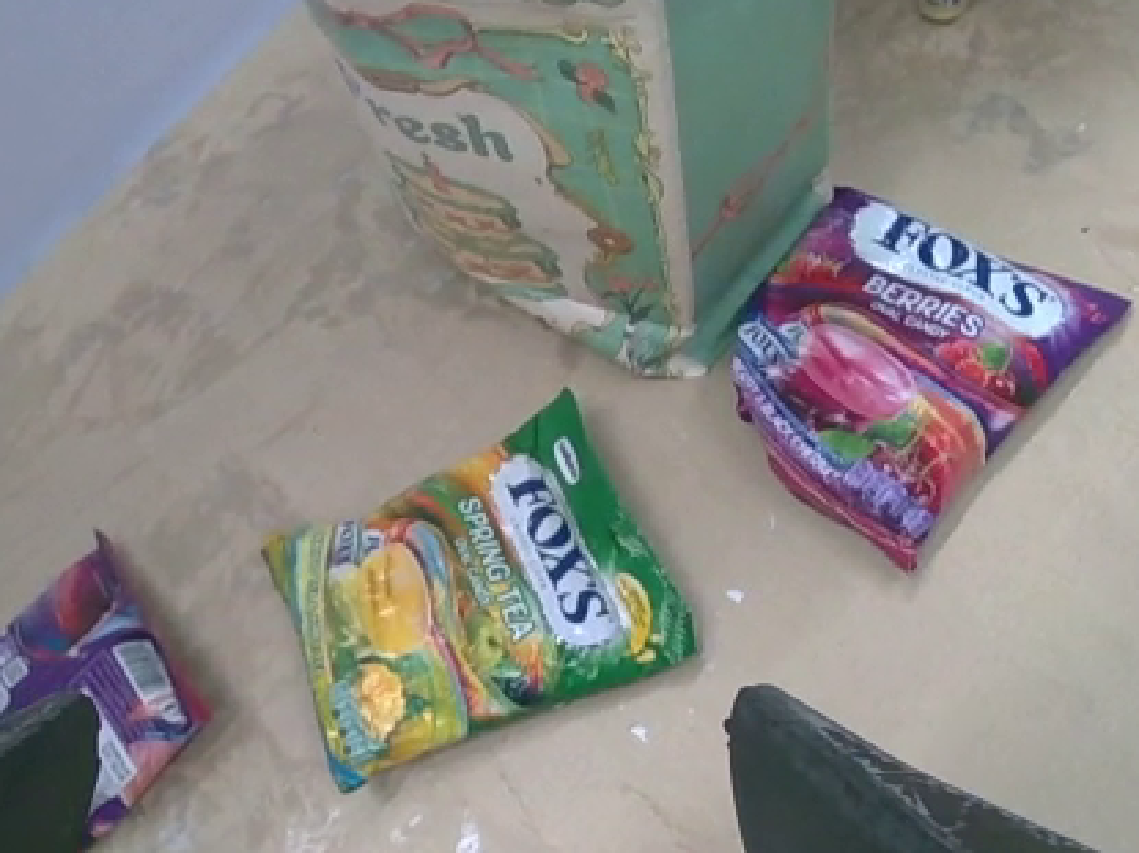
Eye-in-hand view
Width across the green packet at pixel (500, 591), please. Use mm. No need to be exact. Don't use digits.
one hundred fifty-four millimetres
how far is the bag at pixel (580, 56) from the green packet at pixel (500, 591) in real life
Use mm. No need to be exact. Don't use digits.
two hundred twelve millimetres
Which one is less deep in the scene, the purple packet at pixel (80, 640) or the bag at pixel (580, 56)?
the bag
